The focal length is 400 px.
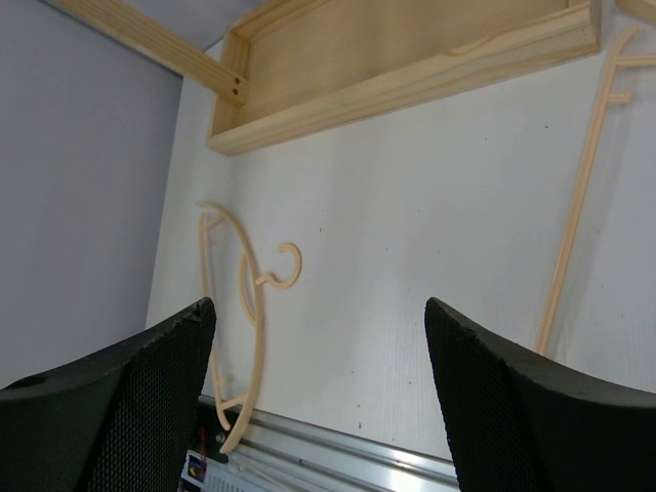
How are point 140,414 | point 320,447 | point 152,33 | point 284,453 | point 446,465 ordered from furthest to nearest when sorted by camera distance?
point 152,33, point 284,453, point 320,447, point 446,465, point 140,414

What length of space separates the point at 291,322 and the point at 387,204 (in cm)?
20.3

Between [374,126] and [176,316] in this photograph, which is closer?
[176,316]

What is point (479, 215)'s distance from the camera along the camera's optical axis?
395mm

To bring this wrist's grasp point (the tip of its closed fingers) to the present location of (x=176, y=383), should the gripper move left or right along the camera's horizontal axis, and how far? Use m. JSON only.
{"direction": "left", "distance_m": 0.038}

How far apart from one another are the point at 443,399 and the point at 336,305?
0.37 meters

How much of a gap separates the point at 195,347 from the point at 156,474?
3.7cm

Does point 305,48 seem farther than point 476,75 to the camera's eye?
Yes

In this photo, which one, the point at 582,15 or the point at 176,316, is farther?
the point at 582,15

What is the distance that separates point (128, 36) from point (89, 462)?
63.7 cm

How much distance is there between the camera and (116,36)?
550 mm

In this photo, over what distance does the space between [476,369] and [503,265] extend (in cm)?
30.2

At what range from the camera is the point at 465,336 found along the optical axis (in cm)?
10.4

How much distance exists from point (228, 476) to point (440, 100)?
1.860ft

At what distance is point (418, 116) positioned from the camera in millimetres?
468

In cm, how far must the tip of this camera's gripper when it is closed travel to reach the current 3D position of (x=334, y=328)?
34.8

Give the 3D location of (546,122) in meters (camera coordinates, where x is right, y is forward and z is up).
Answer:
(0.204, 0.370, 0.118)

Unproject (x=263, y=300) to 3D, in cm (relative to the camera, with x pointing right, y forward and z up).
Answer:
(-9.3, 58.4, -7.4)

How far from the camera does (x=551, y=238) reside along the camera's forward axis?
348 millimetres

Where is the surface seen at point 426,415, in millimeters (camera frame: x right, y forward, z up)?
(97, 391, -162)

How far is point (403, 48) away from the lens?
0.50 meters

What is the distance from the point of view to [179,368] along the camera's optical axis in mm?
111

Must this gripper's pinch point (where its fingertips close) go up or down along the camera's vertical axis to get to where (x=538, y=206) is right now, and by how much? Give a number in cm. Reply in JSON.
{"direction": "up", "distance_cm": 5.9}

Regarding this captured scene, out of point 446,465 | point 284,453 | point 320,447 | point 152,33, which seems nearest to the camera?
point 446,465

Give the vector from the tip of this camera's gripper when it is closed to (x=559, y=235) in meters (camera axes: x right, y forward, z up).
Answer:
(0.204, 0.196, 0.033)

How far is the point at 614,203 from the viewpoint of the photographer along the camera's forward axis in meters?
0.32

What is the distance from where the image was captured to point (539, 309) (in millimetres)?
343
